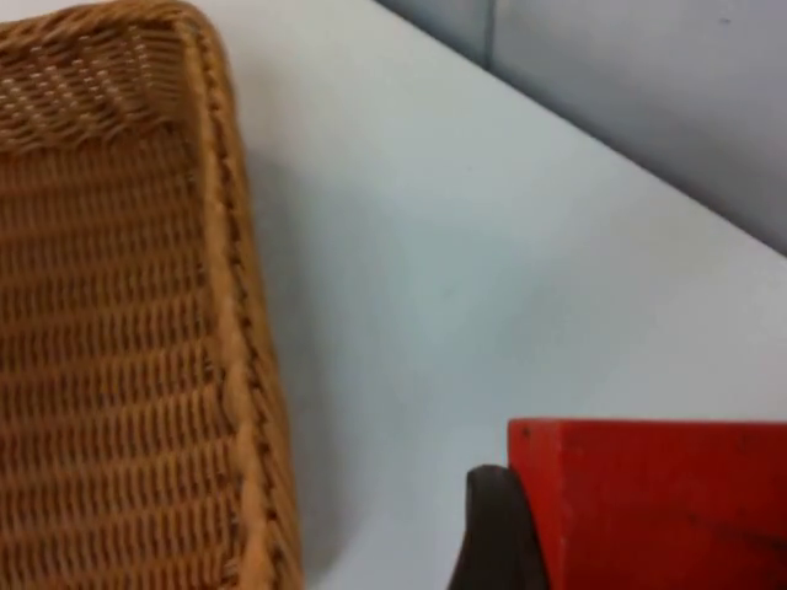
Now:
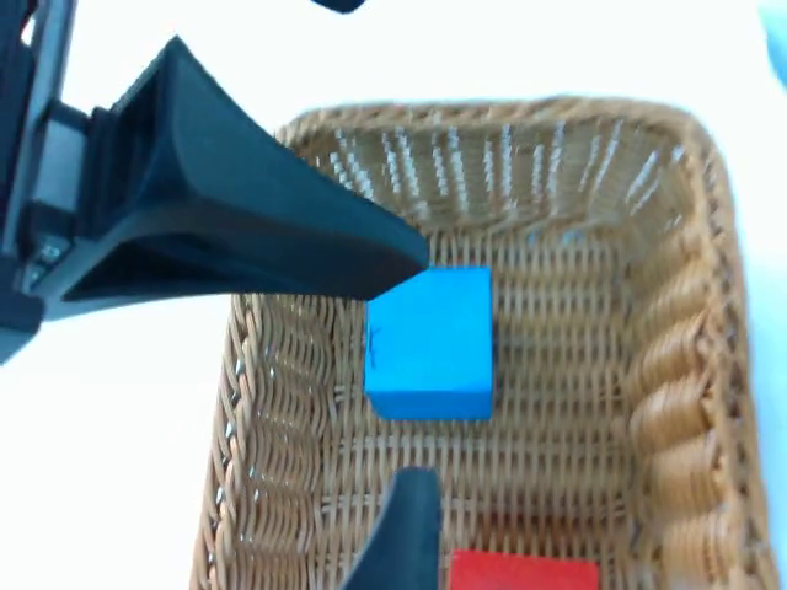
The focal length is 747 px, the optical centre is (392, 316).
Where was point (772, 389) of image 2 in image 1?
[333, 238]
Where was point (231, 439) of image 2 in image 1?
out of view
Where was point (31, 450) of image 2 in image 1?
out of view
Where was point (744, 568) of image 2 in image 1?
[240, 382]
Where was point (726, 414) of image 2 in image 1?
[225, 262]
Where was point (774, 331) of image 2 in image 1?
[333, 189]
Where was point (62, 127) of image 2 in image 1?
out of view
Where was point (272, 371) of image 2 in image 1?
out of view
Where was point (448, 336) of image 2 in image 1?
out of view
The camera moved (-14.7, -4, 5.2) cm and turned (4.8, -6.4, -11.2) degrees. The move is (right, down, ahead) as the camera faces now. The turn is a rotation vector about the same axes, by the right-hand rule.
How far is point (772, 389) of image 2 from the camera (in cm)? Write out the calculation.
Same point in image 1: (333, 238)
Lens distortion: small
Without the rotation = (333, 238) rotated by (-4.8, 6.4, 11.2) degrees = (426, 299)
Disparity in x = 426 - 772 = -346 px
Pixels from centre = 426 - 392 = 34 px
Depth = (focal length * move right - pixels from centre * move ahead) / disparity = (747 * (-14.7) - 34 * 5.2) / (-346) = (-10980.9 - 176.8) / (-346) = -11157.7 / (-346) = 32.2 cm
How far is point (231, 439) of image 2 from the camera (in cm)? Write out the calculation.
Same point in image 1: out of view, so can't triangulate
Depth by eye ~ 28.0 cm
